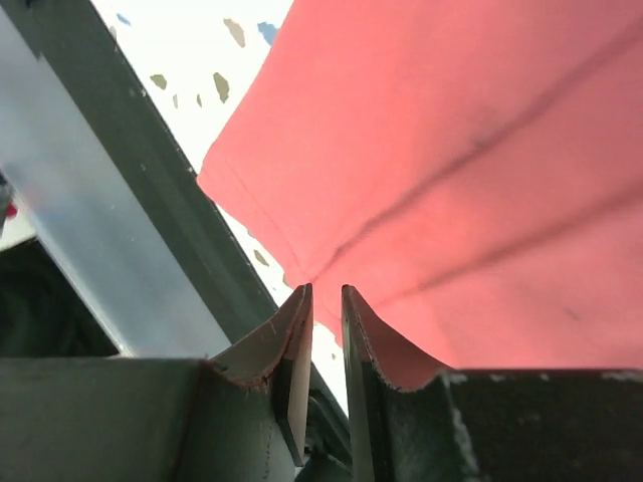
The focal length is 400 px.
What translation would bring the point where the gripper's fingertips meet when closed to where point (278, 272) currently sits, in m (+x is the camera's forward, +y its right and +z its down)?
(0.168, -0.039, 0.002)

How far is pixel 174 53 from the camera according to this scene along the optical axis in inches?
10.32

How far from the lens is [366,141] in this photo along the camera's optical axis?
0.678 feet

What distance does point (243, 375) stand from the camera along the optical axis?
0.071 metres

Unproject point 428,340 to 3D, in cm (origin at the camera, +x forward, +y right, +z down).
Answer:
(25.2, 6.3, 6.0)

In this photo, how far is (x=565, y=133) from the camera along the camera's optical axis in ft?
0.493

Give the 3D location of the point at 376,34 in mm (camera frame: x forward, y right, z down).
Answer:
(176, 21, -95)

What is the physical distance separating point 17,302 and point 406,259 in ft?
3.271

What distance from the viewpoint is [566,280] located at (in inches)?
7.03

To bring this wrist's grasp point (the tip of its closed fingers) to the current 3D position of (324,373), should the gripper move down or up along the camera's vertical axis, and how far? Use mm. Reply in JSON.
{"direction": "down", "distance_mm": 95}

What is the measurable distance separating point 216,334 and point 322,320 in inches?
7.49

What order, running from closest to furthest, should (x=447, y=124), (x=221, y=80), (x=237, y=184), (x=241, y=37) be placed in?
(x=447, y=124) < (x=241, y=37) < (x=221, y=80) < (x=237, y=184)

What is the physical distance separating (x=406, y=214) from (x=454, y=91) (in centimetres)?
6.8

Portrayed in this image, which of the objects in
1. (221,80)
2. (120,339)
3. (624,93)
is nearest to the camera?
(624,93)

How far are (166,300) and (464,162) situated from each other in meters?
0.427

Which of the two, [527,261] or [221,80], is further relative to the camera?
[221,80]

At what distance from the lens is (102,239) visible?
526mm

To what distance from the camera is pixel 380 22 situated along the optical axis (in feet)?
0.564

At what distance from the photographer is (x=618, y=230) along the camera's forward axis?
0.156 m

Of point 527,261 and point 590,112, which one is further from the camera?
point 527,261

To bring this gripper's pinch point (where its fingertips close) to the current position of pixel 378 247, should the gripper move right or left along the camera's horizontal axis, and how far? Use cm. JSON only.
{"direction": "right", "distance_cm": 3.1}

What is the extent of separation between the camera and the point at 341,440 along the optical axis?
0.374 metres

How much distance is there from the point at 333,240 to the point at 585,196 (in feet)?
0.475

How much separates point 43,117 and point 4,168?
11.13 inches

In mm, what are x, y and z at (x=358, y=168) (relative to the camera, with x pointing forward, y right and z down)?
(219, 16, -44)

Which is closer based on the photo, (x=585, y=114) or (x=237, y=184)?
(x=585, y=114)

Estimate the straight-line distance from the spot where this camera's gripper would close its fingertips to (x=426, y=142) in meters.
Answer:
0.090
